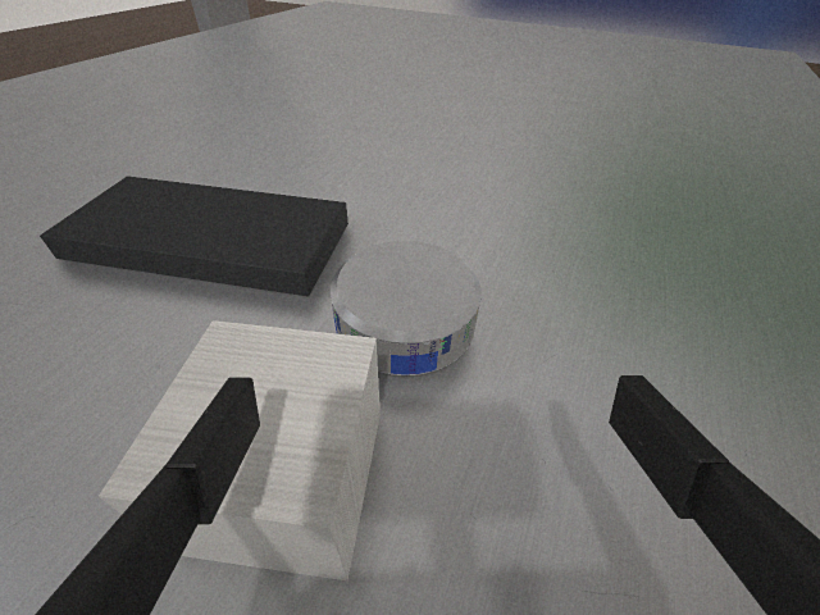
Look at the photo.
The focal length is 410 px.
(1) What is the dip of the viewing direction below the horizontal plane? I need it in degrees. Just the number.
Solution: 44
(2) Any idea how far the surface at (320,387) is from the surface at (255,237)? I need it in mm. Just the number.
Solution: 168
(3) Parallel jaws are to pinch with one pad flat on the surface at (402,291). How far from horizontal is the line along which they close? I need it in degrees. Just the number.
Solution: 90
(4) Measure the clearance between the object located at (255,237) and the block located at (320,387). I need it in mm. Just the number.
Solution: 79
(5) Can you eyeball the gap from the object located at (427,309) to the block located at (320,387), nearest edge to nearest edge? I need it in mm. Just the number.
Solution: 22
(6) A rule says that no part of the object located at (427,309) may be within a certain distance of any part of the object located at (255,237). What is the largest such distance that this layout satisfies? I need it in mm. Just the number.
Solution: 25
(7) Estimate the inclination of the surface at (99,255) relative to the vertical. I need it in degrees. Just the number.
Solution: 0
